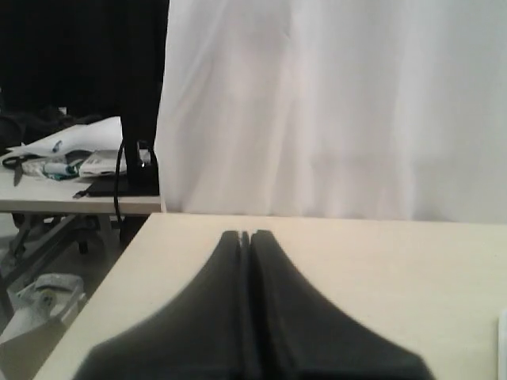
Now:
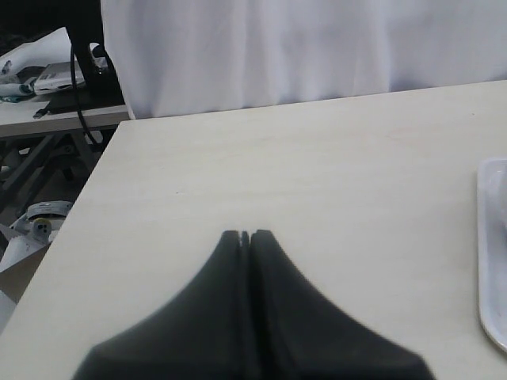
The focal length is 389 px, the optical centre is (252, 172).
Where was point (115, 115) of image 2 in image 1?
[148, 205]
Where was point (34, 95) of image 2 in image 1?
[77, 176]
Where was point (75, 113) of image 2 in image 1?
[111, 199]
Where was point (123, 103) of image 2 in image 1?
[157, 195]
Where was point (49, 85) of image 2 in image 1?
[93, 169]
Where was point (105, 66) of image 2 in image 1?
[148, 158]
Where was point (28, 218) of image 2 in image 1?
[35, 287]
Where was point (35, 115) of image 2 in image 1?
[74, 196]
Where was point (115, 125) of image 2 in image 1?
[146, 214]
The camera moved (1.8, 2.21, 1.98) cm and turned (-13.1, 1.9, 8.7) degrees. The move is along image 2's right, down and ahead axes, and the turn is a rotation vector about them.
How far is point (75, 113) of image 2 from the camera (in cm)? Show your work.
Same point in image 1: (111, 199)
Lens distortion: small
With the camera's turn undone = (111, 199) rotated by (13.1, -1.9, -8.7) degrees = (95, 132)
Parallax in x = 95 - 75 = 20 px
Pixels from centre = 95 - 252 = -157 px
Depth = (focal length * move right - pixels from centre * move ahead) / parallax = (389 * 1.8 - (-157) * 1.98) / 20 = (700.2 - (-310.86)) / 20 = 1011.06 / 20 = 50.6 cm
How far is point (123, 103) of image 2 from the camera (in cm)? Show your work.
Same point in image 1: (157, 195)
Lens distortion: small
With the camera's turn undone = (157, 195) rotated by (13.1, -1.9, -8.7) degrees = (140, 121)
Parallax in y = 121 - 103 = 18 px
Pixels from centre = 121 - 172 = -51 px
Depth = (focal length * move down - pixels from centre * move ahead) / parallax = (389 * 2.21 - (-51) * 1.98) / 18 = (859.69 - (-100.98)) / 18 = 960.67 / 18 = 53.4 cm
